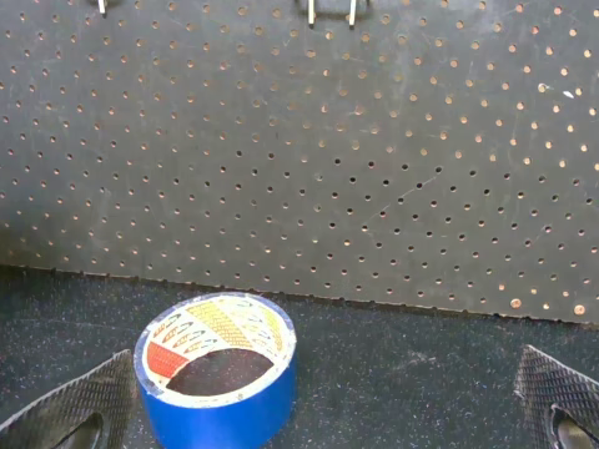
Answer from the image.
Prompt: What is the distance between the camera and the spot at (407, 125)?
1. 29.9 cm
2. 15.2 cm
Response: 1.

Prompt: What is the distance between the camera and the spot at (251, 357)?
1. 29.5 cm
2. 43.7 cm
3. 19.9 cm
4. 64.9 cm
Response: 1.

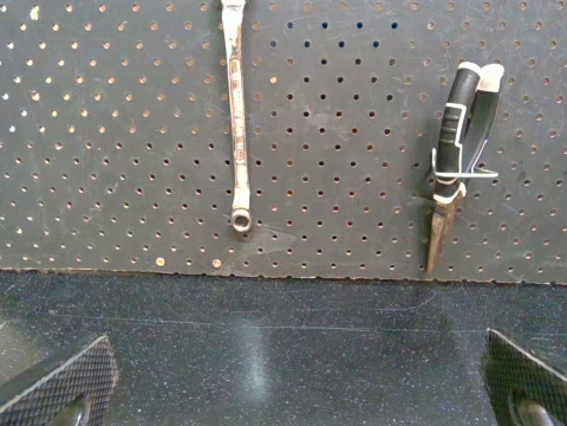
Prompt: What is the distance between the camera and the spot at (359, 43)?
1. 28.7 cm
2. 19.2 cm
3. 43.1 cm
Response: 1.

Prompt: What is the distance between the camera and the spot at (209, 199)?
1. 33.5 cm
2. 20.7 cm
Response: 1.

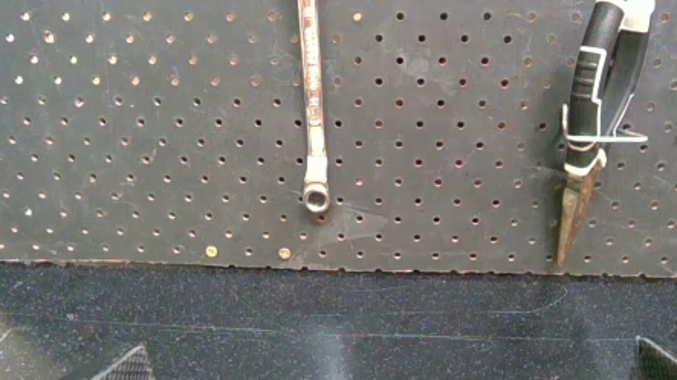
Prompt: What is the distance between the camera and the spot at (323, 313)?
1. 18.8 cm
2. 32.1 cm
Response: 2.

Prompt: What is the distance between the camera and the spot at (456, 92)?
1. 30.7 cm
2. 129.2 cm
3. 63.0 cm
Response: 1.

